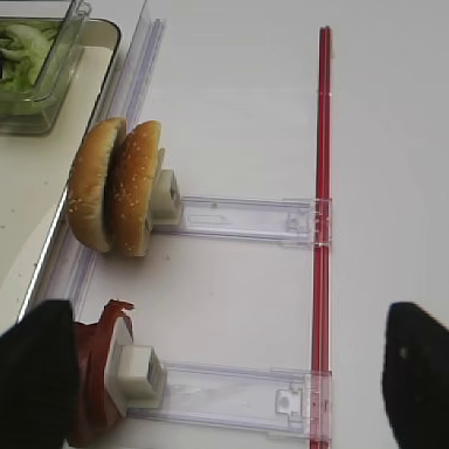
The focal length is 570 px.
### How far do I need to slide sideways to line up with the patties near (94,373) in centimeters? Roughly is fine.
left 7

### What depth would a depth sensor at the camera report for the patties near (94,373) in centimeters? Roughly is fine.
29

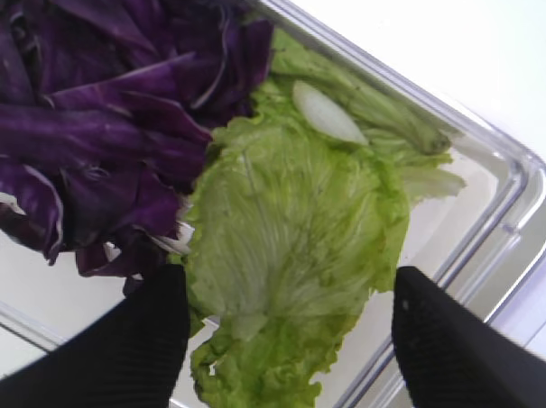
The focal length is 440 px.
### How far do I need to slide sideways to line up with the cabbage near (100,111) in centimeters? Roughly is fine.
left 6

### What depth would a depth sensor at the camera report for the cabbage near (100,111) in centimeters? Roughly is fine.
15

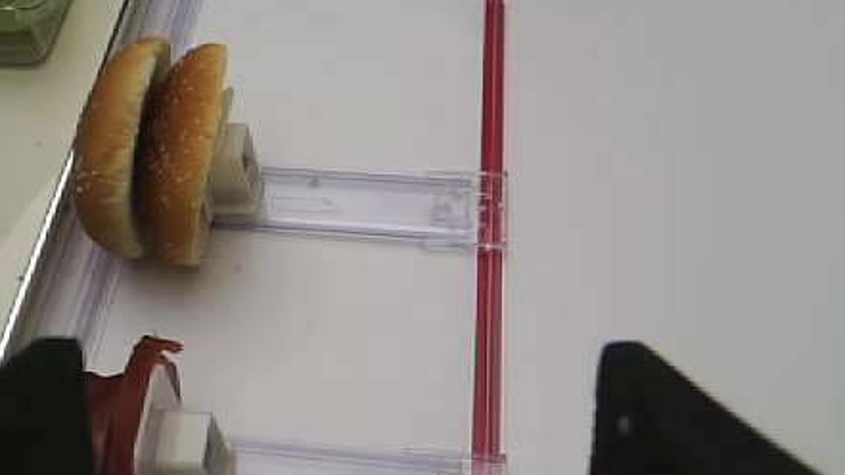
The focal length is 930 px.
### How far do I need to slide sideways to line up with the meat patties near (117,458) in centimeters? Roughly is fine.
left 7

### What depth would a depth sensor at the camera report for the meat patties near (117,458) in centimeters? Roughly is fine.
29

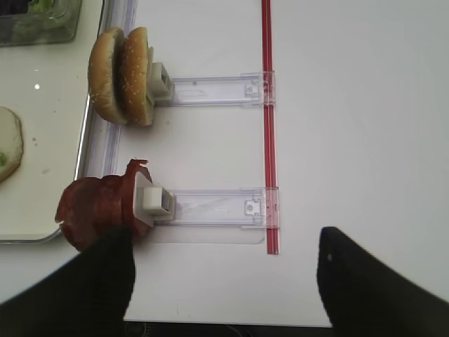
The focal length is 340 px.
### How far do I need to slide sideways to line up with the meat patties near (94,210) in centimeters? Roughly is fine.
left 11

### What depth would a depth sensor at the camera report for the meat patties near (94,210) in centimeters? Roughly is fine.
28

